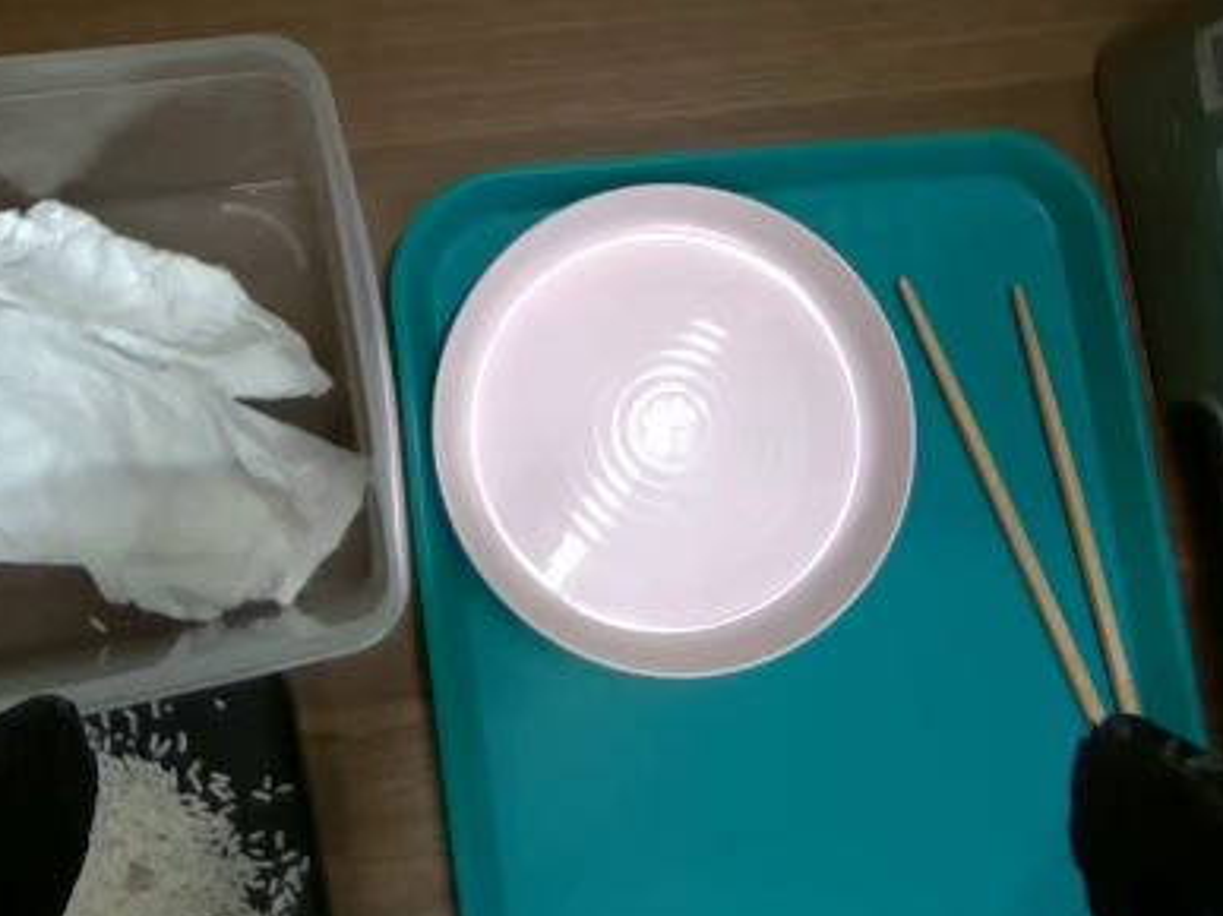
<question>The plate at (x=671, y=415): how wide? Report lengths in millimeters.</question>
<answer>About 186 millimeters across.</answer>
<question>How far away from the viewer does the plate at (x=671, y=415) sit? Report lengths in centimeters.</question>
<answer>Roughly 40.4 centimeters.</answer>
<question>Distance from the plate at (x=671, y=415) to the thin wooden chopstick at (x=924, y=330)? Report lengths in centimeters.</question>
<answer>Just about 11.7 centimeters.</answer>
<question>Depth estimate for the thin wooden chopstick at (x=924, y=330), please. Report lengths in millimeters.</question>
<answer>Looks like 432 millimeters.</answer>
